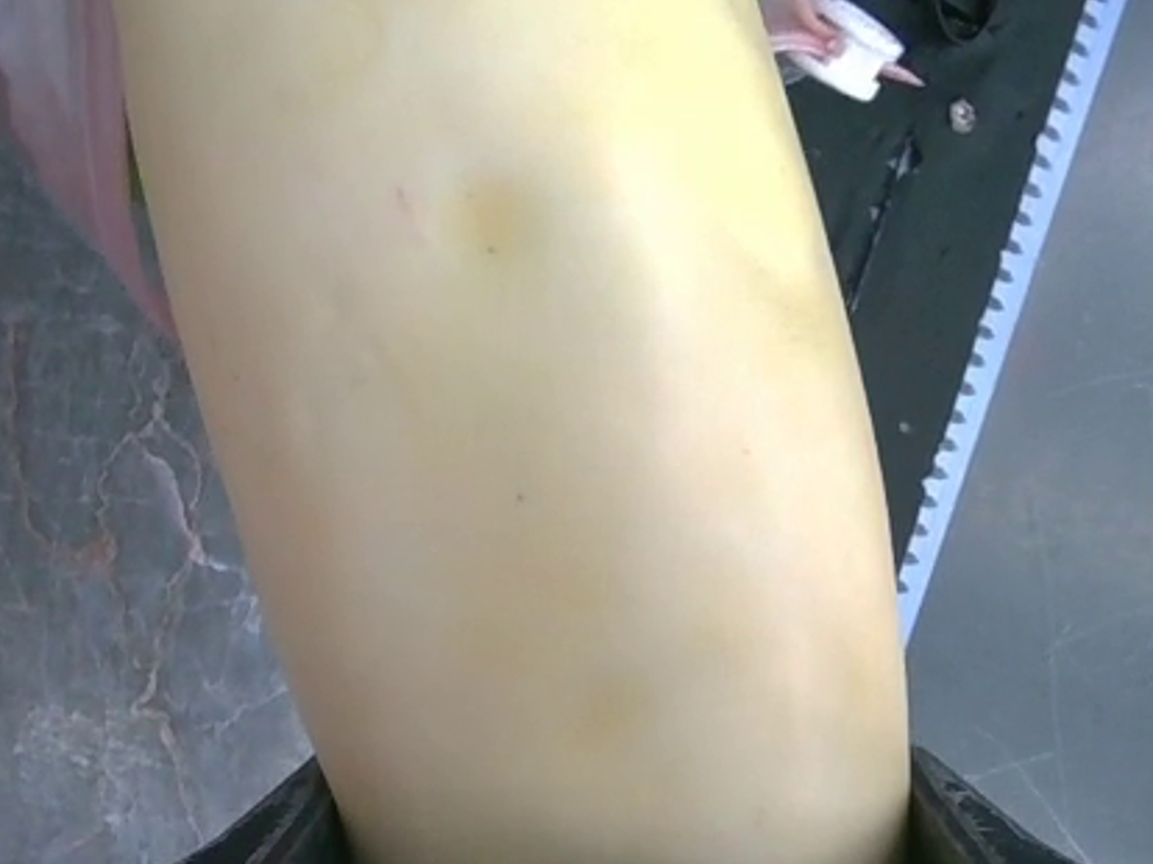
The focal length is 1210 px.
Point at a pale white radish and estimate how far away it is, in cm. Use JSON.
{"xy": [502, 274], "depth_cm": 10.0}
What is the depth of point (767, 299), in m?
0.106
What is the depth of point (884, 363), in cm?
42.5
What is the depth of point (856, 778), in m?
0.113
